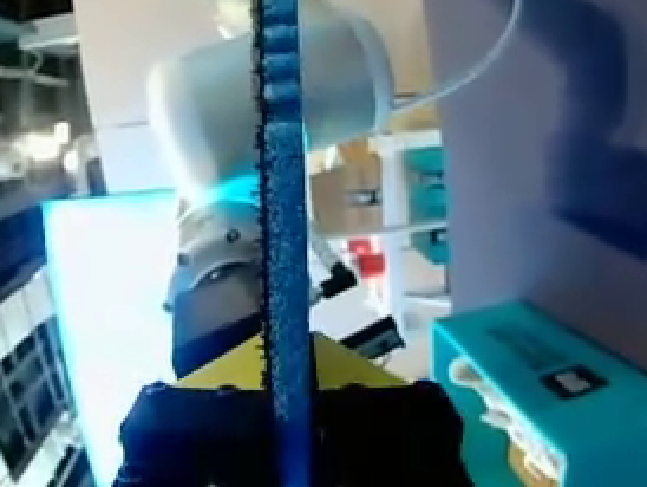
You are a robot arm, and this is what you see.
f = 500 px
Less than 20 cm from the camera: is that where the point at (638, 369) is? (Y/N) N
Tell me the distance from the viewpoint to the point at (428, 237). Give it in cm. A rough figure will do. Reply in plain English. Looks like 196 cm.
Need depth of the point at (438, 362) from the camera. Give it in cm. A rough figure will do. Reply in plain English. It's roughly 69 cm from the lens.
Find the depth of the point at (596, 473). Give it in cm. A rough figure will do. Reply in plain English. 35 cm from the camera.
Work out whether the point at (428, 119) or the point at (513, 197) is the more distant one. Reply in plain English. It would be the point at (428, 119).
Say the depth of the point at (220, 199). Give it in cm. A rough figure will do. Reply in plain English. Roughly 31 cm.
